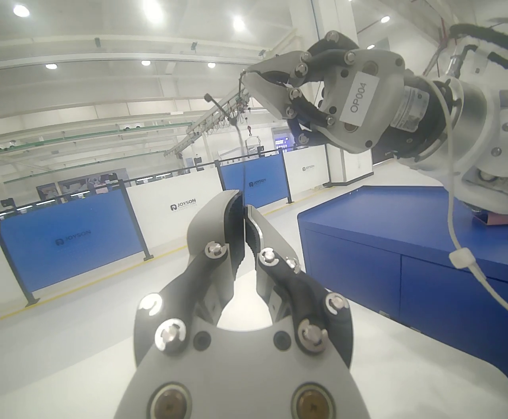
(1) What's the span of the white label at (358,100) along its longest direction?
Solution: Around 0.036 m.
